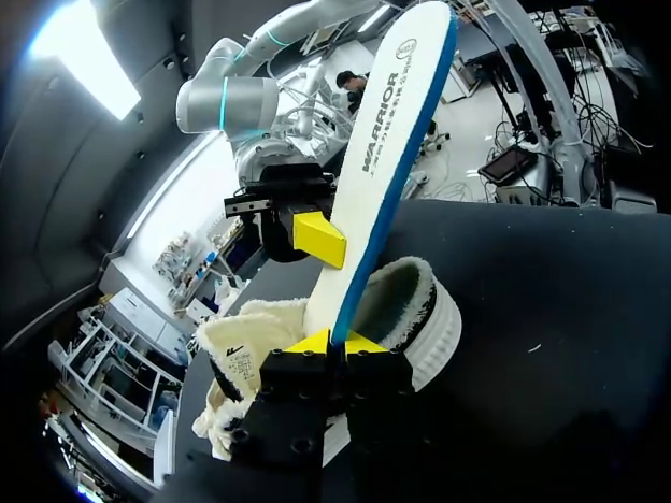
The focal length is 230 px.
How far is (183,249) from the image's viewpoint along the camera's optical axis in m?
3.977

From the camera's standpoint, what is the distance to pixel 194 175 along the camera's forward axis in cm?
377.5

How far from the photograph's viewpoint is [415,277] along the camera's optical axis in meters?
0.130

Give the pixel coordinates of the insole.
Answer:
[388,146]

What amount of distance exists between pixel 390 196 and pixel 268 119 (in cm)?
29.5

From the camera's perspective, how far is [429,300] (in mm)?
113

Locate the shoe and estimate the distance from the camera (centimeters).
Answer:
(443, 329), 10.8 centimeters

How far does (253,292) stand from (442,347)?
1.609ft

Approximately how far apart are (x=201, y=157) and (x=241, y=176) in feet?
15.446

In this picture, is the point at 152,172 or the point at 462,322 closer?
the point at 462,322

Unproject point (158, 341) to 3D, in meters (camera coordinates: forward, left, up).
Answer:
(2.652, 2.879, -1.474)

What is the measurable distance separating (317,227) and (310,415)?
100 mm

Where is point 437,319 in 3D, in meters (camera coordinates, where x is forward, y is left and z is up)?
(0.109, -0.054, -0.037)

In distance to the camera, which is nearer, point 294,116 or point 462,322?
point 462,322

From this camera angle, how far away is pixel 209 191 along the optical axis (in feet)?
13.043

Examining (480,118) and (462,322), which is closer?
(462,322)

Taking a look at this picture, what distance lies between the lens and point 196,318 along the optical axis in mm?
2995

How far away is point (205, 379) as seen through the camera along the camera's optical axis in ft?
1.254

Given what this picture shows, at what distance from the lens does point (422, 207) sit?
10.33 inches
